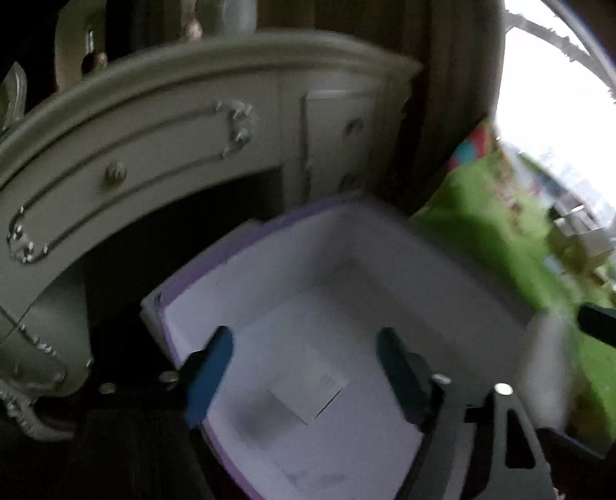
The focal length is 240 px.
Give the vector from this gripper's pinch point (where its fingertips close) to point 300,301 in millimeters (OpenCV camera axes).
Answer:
(-3, 10, 161)

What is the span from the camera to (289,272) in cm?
27.2

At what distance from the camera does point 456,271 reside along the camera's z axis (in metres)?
0.205

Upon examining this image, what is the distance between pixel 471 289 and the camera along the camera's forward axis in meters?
0.195

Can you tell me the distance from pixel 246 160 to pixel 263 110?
77 millimetres

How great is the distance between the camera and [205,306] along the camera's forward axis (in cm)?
21.2

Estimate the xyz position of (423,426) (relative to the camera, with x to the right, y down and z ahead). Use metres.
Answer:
(0.039, 0.052, 0.057)

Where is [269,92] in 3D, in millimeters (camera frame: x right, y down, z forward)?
(-44, -227, 248)

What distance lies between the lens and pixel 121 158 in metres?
0.197

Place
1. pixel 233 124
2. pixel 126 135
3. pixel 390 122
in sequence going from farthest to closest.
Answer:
pixel 390 122 > pixel 233 124 > pixel 126 135

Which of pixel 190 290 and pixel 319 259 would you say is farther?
pixel 319 259

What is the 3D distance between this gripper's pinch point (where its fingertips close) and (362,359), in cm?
14.2

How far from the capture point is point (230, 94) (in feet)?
0.742

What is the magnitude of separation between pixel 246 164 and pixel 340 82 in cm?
19.7

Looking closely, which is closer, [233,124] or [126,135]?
[126,135]

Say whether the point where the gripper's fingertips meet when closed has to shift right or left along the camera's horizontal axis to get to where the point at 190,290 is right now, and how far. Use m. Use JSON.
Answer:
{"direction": "left", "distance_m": 0.099}

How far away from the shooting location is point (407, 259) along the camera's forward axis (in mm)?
255

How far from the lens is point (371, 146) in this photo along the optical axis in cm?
43.6

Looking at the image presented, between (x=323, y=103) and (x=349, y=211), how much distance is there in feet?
0.606

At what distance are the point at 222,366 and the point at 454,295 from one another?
0.232 meters

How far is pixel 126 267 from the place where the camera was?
0.435m

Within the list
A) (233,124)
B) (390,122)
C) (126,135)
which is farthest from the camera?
(390,122)

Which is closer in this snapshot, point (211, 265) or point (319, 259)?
point (211, 265)

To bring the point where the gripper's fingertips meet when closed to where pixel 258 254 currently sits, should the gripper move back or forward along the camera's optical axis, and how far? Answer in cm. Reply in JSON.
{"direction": "forward", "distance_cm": 10.3}

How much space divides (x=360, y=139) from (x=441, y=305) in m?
0.333

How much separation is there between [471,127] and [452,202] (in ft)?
1.127

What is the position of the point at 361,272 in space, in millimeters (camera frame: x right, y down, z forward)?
(80, 9, 322)
